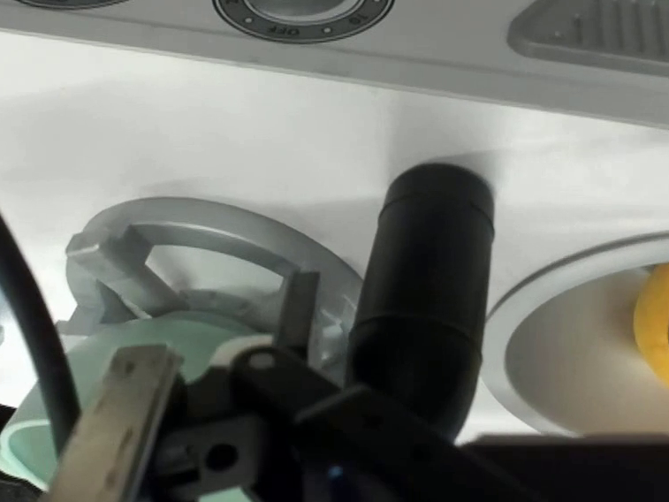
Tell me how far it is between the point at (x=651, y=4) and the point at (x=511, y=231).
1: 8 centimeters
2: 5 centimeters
1: 8 centimeters
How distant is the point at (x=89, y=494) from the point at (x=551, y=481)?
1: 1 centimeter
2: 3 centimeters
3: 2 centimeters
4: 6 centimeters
4: 6 centimeters
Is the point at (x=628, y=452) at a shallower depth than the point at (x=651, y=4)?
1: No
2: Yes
2: Yes
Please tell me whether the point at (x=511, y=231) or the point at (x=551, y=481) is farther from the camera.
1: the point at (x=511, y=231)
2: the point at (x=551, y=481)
1: the point at (x=511, y=231)
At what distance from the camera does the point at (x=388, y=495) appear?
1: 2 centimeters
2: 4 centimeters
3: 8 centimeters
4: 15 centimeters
3: 8 centimeters
